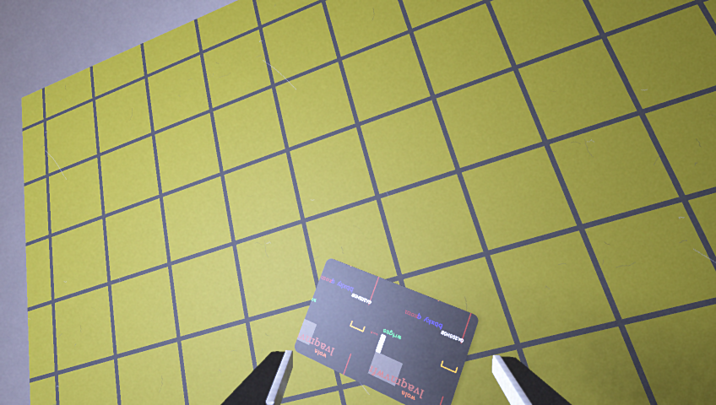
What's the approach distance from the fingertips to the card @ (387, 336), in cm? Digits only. 7.8
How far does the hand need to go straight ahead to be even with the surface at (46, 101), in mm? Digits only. 195
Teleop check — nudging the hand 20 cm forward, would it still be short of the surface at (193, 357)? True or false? false
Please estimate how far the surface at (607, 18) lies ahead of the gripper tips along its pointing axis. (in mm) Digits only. 106
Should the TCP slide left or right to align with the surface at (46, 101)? left
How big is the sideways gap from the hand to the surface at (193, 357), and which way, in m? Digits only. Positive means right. -0.109
